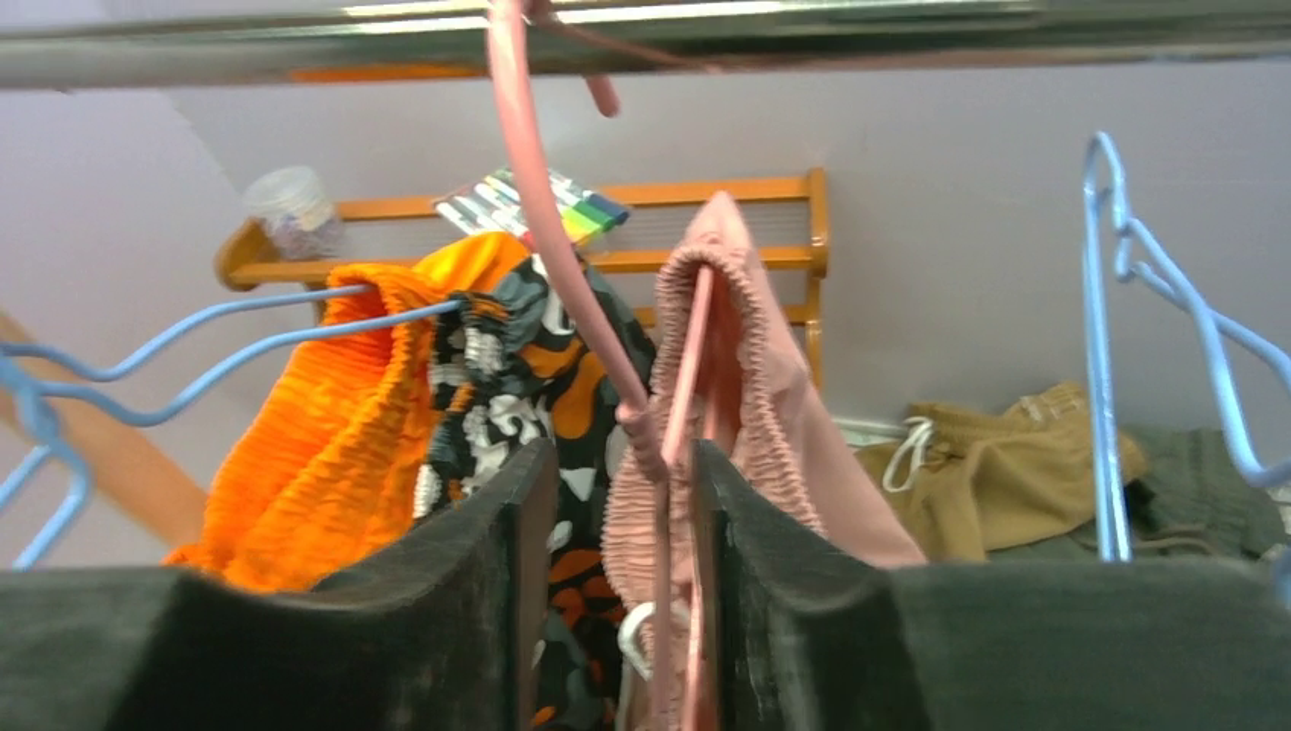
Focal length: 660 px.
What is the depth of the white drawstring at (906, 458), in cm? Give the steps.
Actual size ≈ 7.8 cm
Endpoints: (893, 492), (924, 418)
Size in pixels = sqrt((924 - 893)^2 + (492 - 418)^2) = 80 px
Depth = focal length * actual size / size in pixels = 660 * 7.8 / 80 = 64.3 cm
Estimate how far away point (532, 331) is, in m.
0.309
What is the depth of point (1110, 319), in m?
0.542
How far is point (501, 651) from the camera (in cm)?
9.3
